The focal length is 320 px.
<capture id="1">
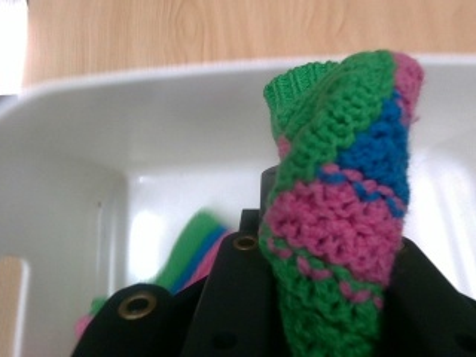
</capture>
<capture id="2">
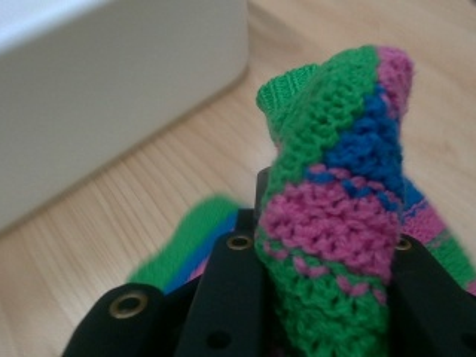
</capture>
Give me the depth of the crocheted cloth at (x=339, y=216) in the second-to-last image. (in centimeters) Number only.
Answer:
6.2
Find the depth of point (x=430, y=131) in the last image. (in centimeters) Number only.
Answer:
18.9
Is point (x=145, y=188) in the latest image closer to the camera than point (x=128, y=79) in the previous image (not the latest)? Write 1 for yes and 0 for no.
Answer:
0
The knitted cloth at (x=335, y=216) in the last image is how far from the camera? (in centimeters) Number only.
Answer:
6.4
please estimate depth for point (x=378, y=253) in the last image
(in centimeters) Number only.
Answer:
6.3
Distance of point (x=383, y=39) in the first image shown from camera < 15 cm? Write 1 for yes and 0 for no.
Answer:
0
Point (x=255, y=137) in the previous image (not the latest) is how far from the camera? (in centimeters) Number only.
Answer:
18.7
